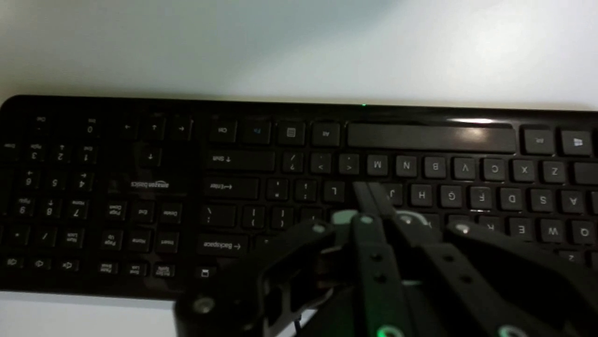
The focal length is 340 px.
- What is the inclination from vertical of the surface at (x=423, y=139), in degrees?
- 85°
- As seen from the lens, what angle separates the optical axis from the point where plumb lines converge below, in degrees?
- 9°
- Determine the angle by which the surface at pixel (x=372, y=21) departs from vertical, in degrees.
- 90°
